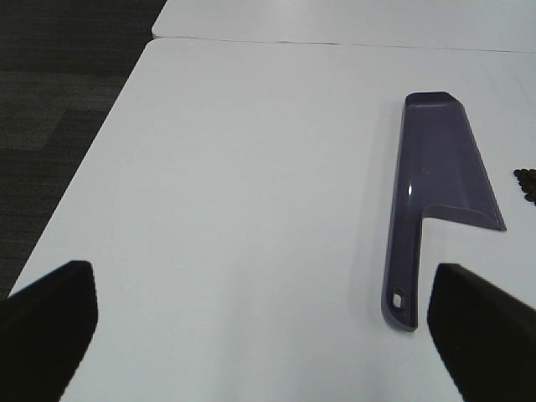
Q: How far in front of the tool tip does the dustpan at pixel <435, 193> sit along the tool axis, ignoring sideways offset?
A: About 317 mm.
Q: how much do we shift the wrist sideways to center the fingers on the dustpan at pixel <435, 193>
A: Right 190 mm.
